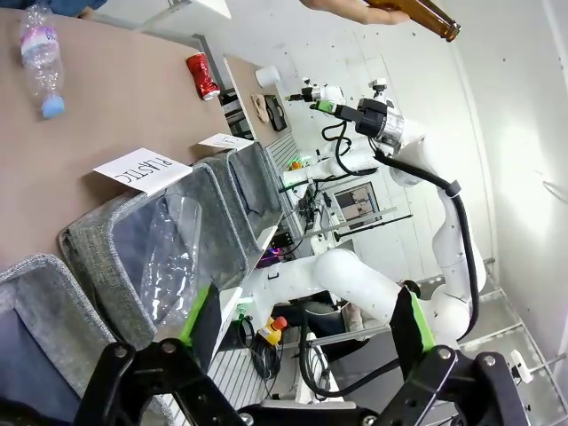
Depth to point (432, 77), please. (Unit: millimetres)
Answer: 2995 millimetres.
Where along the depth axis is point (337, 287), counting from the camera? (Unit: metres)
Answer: 0.791 metres.
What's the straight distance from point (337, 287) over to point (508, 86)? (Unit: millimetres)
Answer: 2622 millimetres.
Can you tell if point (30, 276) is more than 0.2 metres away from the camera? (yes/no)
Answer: Yes.
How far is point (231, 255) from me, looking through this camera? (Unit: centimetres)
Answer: 59.4 centimetres.
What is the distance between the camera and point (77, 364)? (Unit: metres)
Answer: 0.277 metres.
